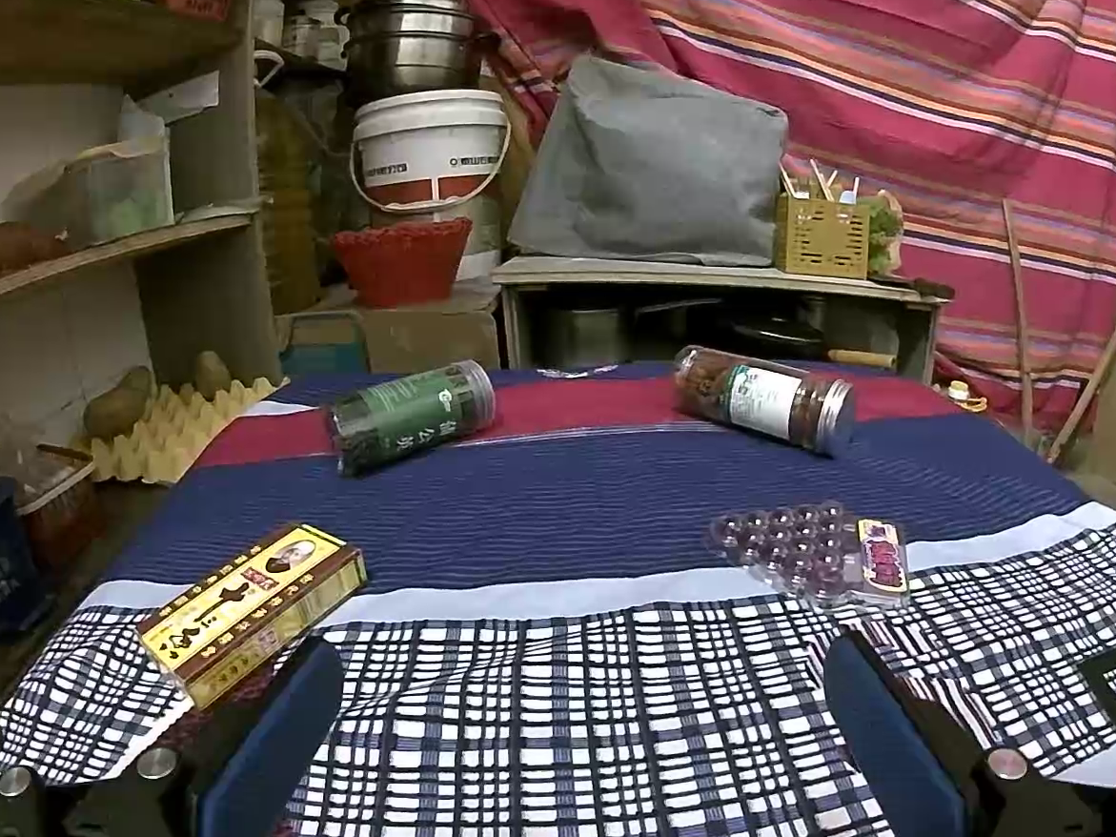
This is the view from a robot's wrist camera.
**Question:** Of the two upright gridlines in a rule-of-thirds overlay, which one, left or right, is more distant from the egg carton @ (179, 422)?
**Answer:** right

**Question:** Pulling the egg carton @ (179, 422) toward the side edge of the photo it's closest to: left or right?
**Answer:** left

